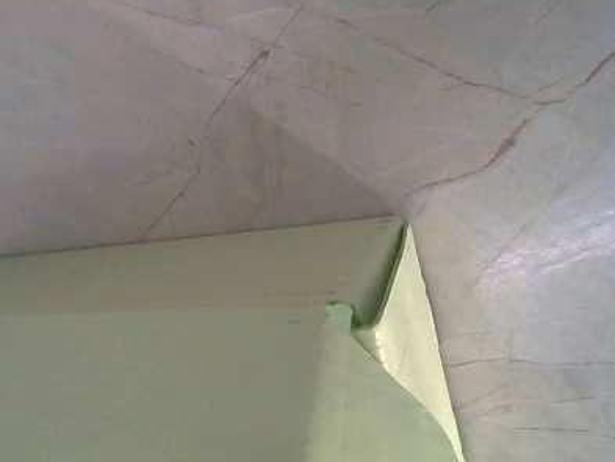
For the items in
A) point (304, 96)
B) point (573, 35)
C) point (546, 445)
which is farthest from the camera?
point (546, 445)

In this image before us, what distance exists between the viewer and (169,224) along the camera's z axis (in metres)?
0.170

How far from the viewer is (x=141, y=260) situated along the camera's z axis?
0.532 feet

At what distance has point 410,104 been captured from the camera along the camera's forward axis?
0.130m

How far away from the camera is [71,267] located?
17.4cm

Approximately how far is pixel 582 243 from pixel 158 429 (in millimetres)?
94

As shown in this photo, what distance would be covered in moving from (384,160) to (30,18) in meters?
0.095

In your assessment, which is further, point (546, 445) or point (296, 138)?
point (546, 445)

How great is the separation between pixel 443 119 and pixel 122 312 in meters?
0.080

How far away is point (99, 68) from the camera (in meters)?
0.151

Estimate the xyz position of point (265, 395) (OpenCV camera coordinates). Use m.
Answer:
(-0.008, 0.029, 0.107)

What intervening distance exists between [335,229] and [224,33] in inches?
2.00

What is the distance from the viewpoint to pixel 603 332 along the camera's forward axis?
0.143 m

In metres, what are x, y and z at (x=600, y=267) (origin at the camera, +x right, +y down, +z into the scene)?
(0.061, 0.008, 0.135)

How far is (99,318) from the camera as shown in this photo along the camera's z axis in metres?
0.134

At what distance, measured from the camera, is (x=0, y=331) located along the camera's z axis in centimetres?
14.7

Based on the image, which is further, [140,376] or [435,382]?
[435,382]

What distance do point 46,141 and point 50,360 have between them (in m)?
0.068

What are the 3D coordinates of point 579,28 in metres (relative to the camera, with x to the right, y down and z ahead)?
(0.047, -0.035, 0.114)

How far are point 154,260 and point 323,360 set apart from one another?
0.069 meters

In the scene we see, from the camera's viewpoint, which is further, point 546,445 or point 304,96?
point 546,445

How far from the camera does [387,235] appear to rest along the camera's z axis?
0.456 feet

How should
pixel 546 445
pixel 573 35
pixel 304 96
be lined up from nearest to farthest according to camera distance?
pixel 573 35, pixel 304 96, pixel 546 445
